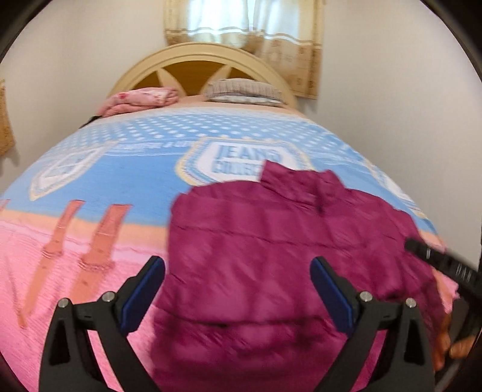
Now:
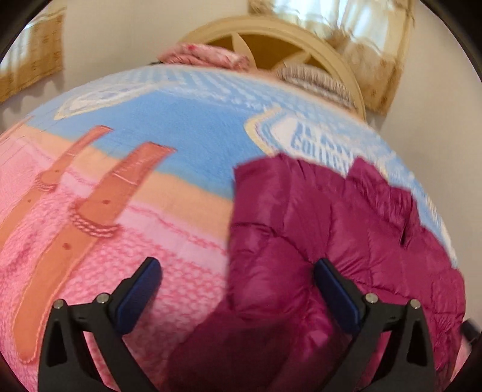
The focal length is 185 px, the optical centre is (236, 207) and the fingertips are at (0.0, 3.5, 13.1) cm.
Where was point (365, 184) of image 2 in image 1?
[270, 180]
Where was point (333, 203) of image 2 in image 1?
[243, 206]
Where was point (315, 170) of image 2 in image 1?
[224, 187]
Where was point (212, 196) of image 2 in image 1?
[160, 228]
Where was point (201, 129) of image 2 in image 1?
[145, 182]
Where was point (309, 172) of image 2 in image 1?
[219, 191]
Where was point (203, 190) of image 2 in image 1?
[155, 226]
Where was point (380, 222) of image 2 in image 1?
[296, 205]
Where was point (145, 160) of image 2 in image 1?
[115, 218]
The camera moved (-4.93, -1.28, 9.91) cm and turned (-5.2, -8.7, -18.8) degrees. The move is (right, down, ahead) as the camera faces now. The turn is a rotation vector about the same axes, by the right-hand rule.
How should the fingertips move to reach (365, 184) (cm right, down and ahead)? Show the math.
Same point in image 1: (270, 180)
Lens distortion: too large to triangulate
Depth ≈ 20.8 cm
Right of the camera ≈ 17.9 cm
Down from the camera ≈ -3.2 cm
From the fingertips = (right, down, depth) - fingertips = (17.9, -3.2, 20.8) - (0.0, 3.5, 13.1) = (17.9, -6.7, 7.7) cm
Between the fingers? no
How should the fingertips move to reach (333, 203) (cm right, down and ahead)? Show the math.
Same point in image 1: (243, 206)
Lens distortion: too large to triangulate
Depth ≈ 15.4 cm
Right of the camera ≈ 9.0 cm
Down from the camera ≈ -0.3 cm
From the fingertips = (right, down, depth) - fingertips = (9.0, -0.3, 15.4) - (0.0, 3.5, 13.1) = (9.0, -3.8, 2.3) cm
Between the fingers? no
